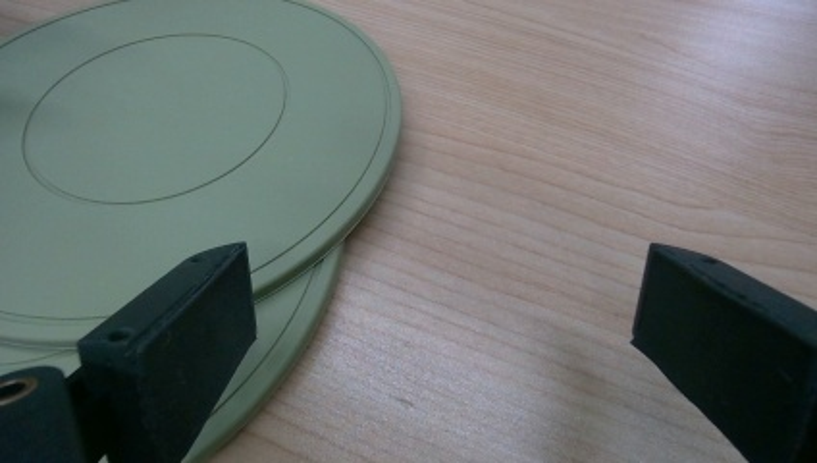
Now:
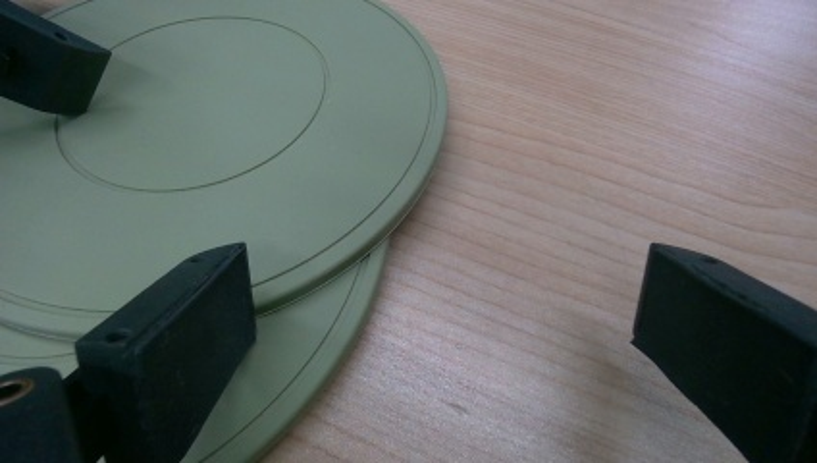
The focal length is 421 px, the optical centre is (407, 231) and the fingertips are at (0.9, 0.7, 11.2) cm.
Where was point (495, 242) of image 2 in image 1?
[446, 245]
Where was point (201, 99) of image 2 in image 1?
[165, 113]
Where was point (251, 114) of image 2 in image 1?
[213, 128]
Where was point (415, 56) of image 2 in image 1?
[372, 70]
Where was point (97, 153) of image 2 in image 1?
[63, 168]
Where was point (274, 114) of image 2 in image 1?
[235, 127]
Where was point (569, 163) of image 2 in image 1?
[519, 169]
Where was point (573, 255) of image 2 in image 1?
[518, 257]
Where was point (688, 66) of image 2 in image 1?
[636, 76]
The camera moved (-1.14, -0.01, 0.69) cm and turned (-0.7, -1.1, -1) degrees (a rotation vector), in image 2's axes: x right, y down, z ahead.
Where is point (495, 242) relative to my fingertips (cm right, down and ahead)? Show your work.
In image 1: (446, 245)
Lens distortion: small
Corrected for the turn = (446, 245) rotated by (0.7, 1.1, 1) degrees = (454, 241)
Parallax in x = 454 - 495 = -41 px
Pixels from centre = 454 - 407 = 47 px
Depth = (focal length · move right - pixels from centre · move ahead) / parallax = (421 · (-1.14) - 47 · 0.69) / (-41) = (-479.94 - 32.43) / (-41) = -512.37 / (-41) = 12.5 cm
Right of the camera = (x - centre x) · depth / focal length = (495 - 407) · 12.5 / 421 = 2.6 cm
Down from the camera = (y - centre y) · depth / focal length = (242 - 231) · 12.5 / 421 = 0.3 cm
From the fingertips = (right, down, depth) - fingertips = (2.6, 0.3, 12.5) - (0.9, 0.7, 11.2) = (1.7, -0.4, 1.3) cm
Is that point where the fingertips would close? maybe
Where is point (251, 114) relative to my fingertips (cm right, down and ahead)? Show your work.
In image 1: (213, 128)
Lens distortion: small
Corrected for the turn = (213, 128) rotated by (0.7, 1.1, 1) degrees = (224, 120)
Parallax in x = 224 - 251 = -27 px
Pixels from centre = 224 - 407 = -183 px
Depth = (focal length · move right - pixels from centre · move ahead) / parallax = (421 · (-1.14) - (-183) · 0.69) / (-27) = (-479.94 - (-126.27)) / (-27) = -353.67 / (-27) = 13.1 cm
Right of the camera = (x - centre x) · depth / focal length = (251 - 407) · 13.1 / 421 = -4.9 cm
Down from the camera = (y - centre y) · depth / focal length = (114 - 231) · 13.1 / 421 = -3.6 cm
From the fingertips = (right, down, depth) - fingertips = (-4.9, -3.6, 13.1) - (0.9, 0.7, 11.2) = (-5.8, -4.3, 1.9) cm
Is that point where the fingertips would close? no
